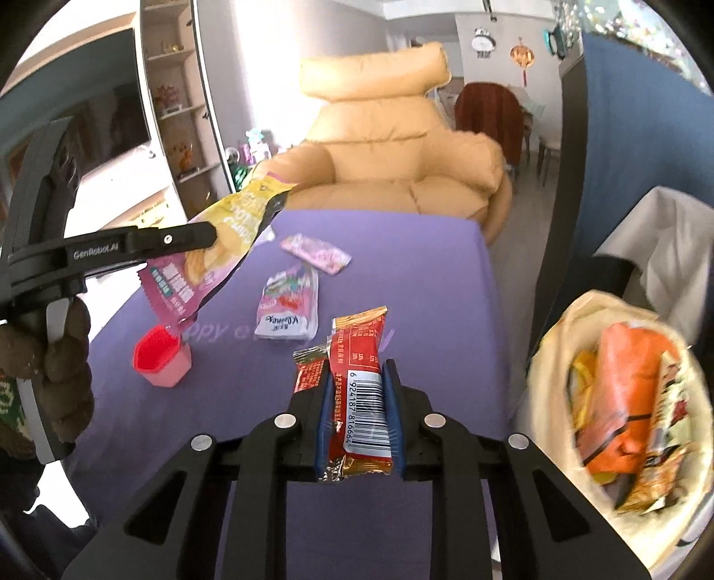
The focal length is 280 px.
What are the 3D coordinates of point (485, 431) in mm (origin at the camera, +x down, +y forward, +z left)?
(99, 176, -96)

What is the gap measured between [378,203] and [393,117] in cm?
55.1

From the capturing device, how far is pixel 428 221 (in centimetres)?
43.3

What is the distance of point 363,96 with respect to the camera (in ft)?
3.00

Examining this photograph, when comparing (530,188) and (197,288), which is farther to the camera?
(530,188)

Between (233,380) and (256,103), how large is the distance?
8.495 feet

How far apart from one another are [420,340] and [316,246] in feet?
0.67

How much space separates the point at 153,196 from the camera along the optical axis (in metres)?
1.34

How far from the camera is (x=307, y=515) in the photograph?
5.58 inches

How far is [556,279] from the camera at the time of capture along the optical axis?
58.2cm

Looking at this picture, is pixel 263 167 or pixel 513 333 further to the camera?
pixel 513 333

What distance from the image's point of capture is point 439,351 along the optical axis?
0.24 metres

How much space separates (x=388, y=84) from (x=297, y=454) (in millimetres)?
1218

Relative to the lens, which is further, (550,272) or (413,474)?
(550,272)

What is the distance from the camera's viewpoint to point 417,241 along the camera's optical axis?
38.6 cm

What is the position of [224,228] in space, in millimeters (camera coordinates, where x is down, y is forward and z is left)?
(-50, 172, 93)

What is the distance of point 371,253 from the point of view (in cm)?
37.1

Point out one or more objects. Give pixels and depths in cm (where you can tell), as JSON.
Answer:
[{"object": "chips bag", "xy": [223, 250], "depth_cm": 17.3}, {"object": "cream trash bag", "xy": [625, 402]}, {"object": "red snack wrapper", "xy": [359, 379], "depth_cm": 11.0}, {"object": "red cup", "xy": [163, 357]}]
